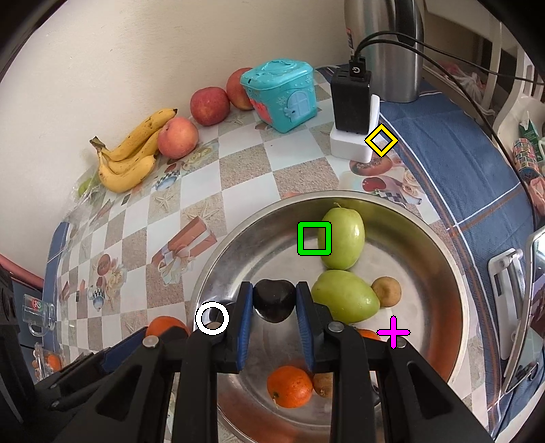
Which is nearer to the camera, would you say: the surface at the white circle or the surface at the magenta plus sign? surface at the magenta plus sign
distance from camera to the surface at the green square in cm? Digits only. 18.9
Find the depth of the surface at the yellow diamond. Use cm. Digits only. 21.5
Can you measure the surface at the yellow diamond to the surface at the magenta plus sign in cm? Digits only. 21.5
